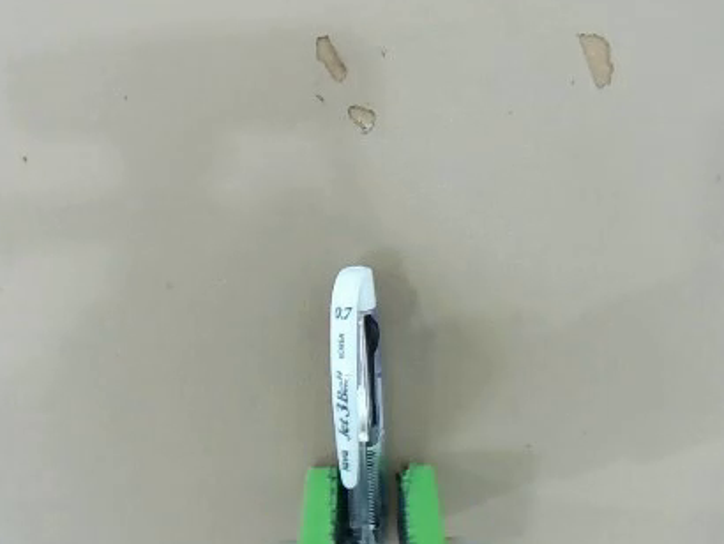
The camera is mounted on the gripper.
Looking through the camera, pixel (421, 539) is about 11.9 cm away.
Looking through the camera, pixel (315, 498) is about 13.4 cm away.
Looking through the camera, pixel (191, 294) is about 13.7 cm away.
